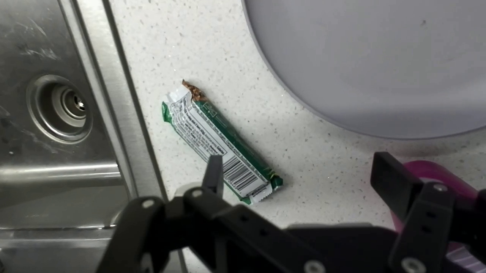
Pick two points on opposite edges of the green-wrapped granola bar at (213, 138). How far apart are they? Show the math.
Physical size: about 13.5 cm
Edge pixels: (170, 93), (267, 195)
Size in the image = sqrt((267 - 170)^2 + (195 - 93)^2) = 141 px
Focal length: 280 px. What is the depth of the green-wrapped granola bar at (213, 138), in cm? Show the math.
Depth = focal length * physical size / size in the image = 280 * 13.5 / 141 = 26.8 cm
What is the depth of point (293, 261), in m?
0.071
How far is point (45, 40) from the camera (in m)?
0.404
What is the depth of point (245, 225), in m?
0.087
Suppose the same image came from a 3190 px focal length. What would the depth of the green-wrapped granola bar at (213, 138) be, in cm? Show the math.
Depth = focal length * physical size / size in the image = 3190 * 13.5 / 141 = 305.4 cm
